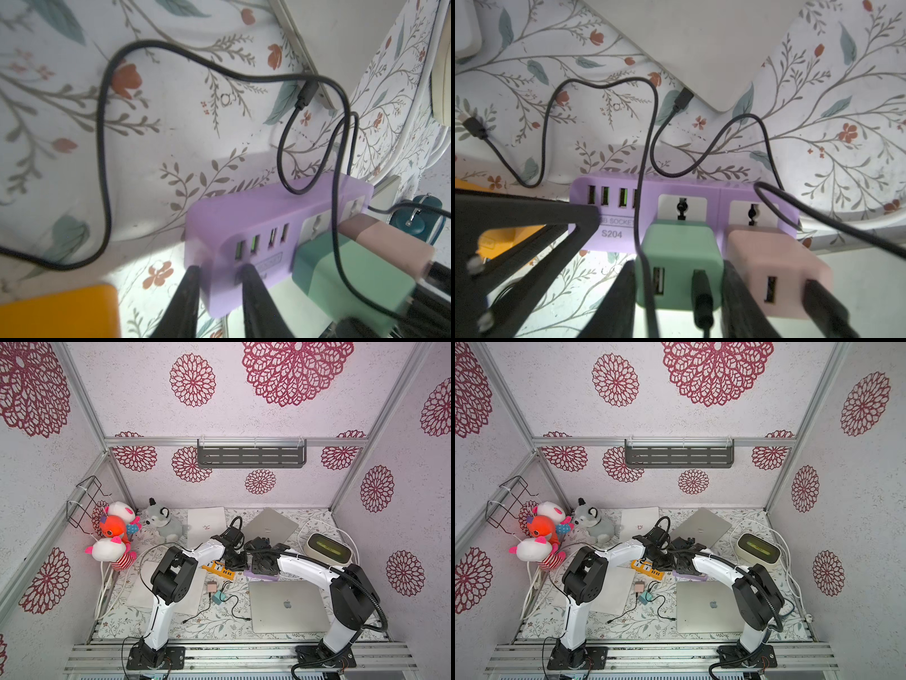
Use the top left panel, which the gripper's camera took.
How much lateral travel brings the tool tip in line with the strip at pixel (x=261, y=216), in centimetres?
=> Should be 1.7 centimetres to the right.
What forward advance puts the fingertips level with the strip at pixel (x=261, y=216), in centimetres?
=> Roughly 1.1 centimetres.
